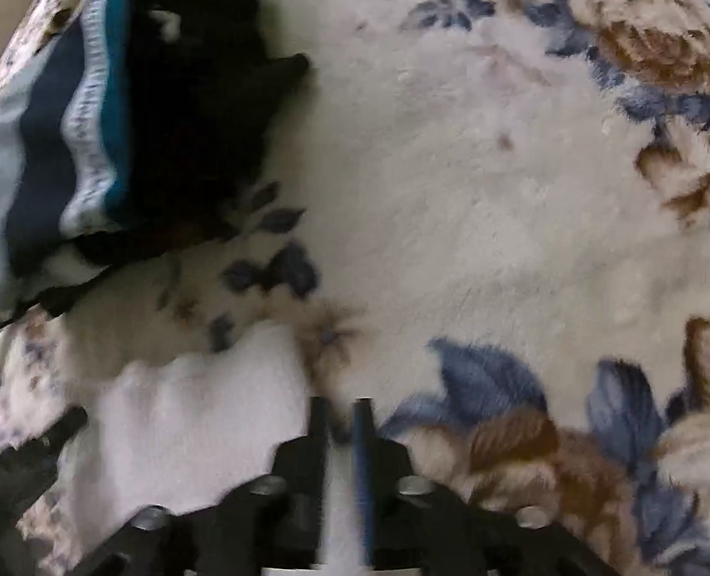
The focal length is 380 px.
### how far behind the surface at <357, 190>, depth-wise, is the surface at <149, 340>?
2.0 in

### how far behind the surface at <304, 503>, depth-wise, is the surface at <457, 317>?
3.5 in

### how far behind the surface at <573, 266>, depth-wise, is the surface at <88, 371>?
4.6 in

### how far the surface at <88, 371> from the surface at <472, 297>
12.0 in

### In this picture, how far from the camera is the surface at <472, 297>?
6.5 in

